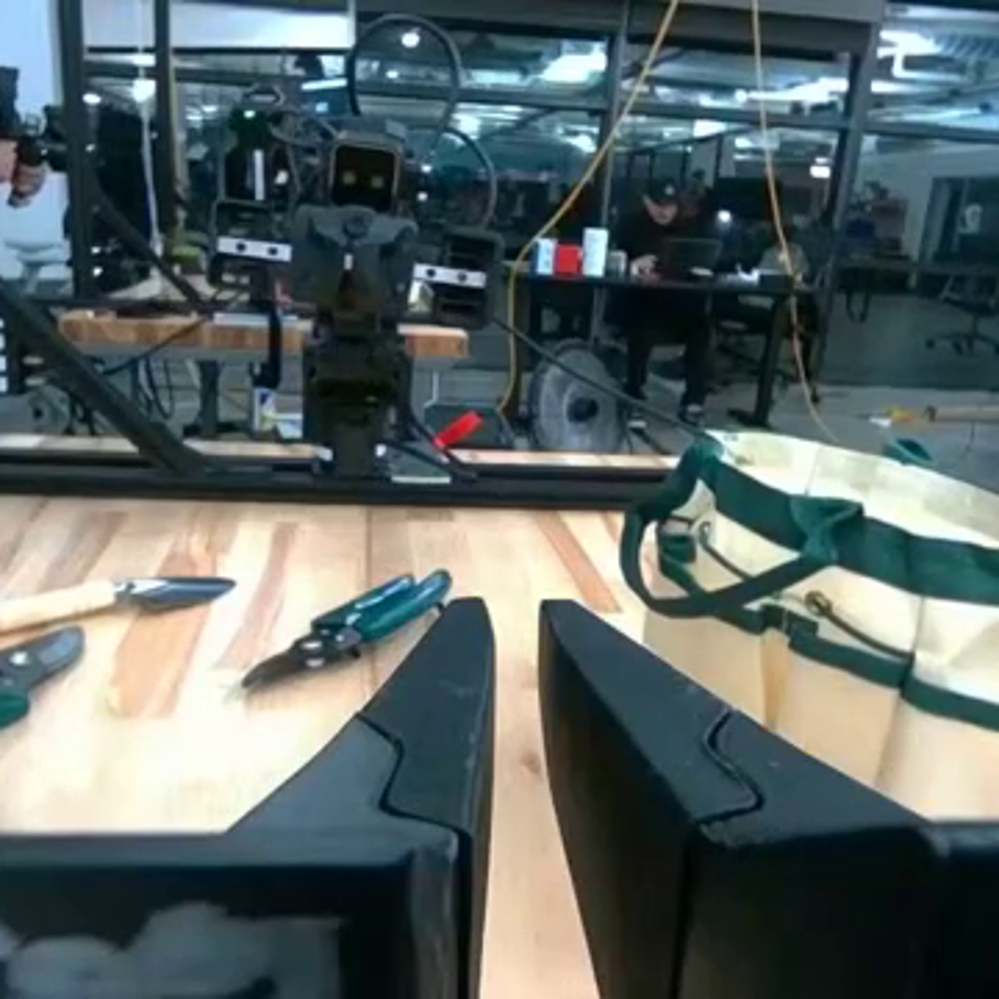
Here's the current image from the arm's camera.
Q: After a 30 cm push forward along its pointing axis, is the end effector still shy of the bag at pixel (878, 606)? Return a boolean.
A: false
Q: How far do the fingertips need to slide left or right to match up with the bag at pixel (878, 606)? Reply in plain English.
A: 13.6 cm right, more or less.
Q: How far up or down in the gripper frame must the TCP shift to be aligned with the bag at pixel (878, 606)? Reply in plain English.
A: It's 8.6 cm down.
